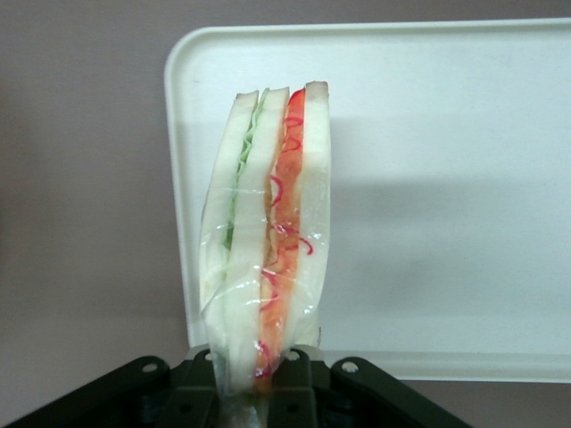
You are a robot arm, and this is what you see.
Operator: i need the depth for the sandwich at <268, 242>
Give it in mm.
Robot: Roughly 125 mm
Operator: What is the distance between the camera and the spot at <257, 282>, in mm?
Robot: Roughly 118 mm
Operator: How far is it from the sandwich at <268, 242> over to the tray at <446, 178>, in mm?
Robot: Roughly 180 mm
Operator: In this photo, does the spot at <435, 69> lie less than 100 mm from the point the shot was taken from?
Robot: No
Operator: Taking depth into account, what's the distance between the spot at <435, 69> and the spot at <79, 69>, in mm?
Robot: Roughly 251 mm
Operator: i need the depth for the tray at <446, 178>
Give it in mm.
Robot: Roughly 252 mm
